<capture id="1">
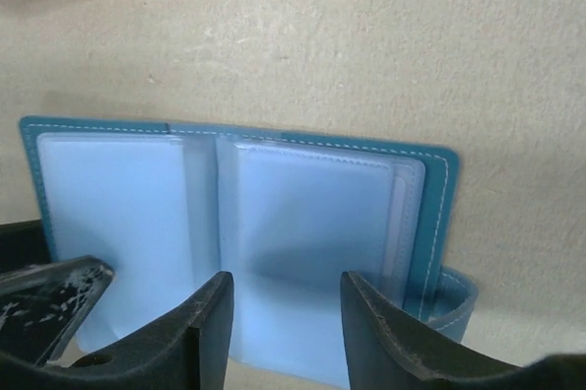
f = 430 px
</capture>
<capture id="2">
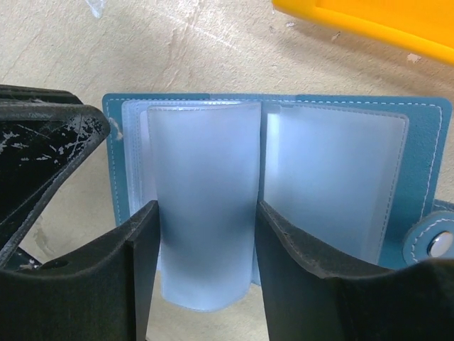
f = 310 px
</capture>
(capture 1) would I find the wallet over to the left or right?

left

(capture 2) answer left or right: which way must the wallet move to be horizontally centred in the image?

left

